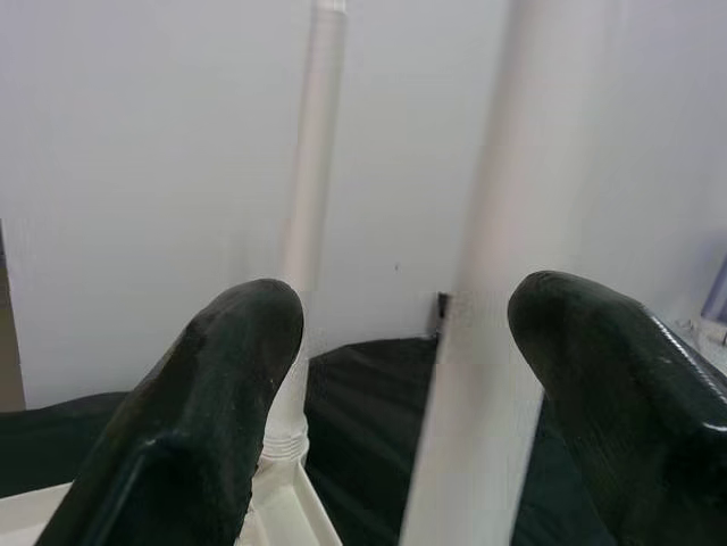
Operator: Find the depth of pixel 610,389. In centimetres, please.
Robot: That's 6.7 cm.
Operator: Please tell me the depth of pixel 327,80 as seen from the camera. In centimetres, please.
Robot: 29.4 cm or so.
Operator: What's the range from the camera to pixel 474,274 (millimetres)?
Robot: That's 121 mm.
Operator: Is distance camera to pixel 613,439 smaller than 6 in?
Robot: yes
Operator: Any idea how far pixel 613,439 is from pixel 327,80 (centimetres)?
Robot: Around 27.7 cm.
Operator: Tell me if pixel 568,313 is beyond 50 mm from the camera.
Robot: yes
